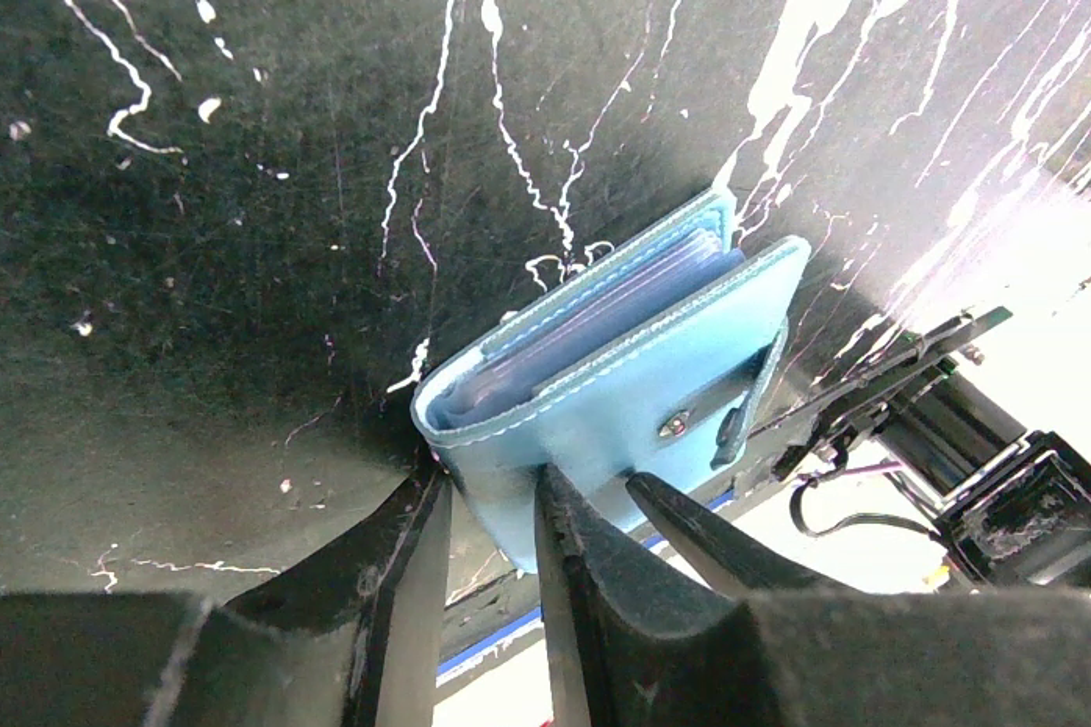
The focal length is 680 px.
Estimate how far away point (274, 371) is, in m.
0.10
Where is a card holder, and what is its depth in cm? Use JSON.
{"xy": [630, 376], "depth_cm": 12.5}
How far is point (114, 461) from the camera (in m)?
0.09
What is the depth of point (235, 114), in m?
0.07
